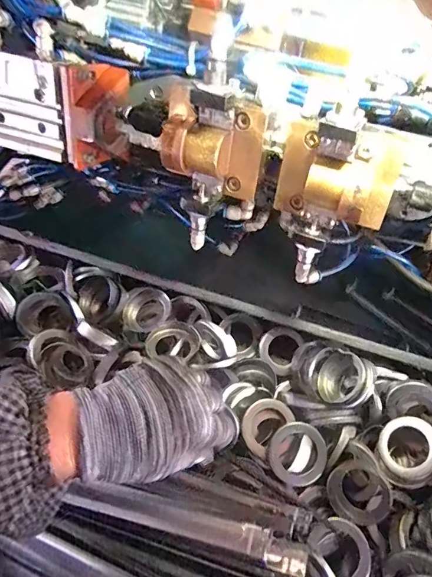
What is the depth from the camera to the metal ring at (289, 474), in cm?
36.8
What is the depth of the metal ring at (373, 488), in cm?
35.8
